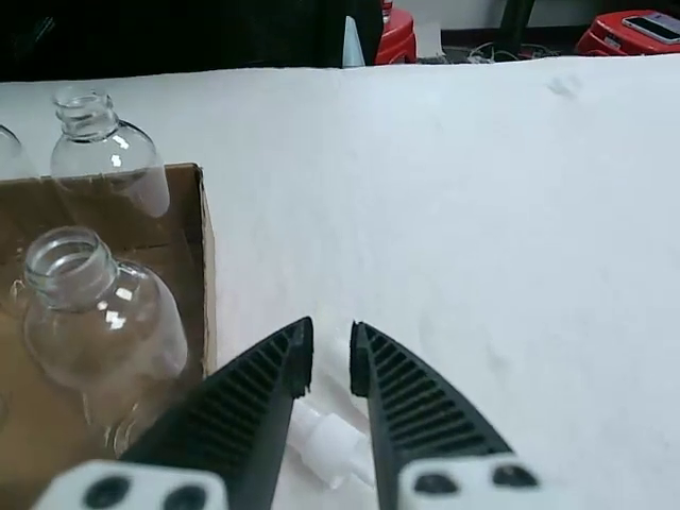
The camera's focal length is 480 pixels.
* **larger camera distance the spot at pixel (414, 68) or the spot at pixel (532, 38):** the spot at pixel (532, 38)
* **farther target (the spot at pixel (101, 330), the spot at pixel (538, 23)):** the spot at pixel (538, 23)
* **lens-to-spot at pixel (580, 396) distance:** 24 cm
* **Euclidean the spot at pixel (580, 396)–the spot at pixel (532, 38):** 237 cm
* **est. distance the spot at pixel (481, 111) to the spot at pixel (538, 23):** 214 cm
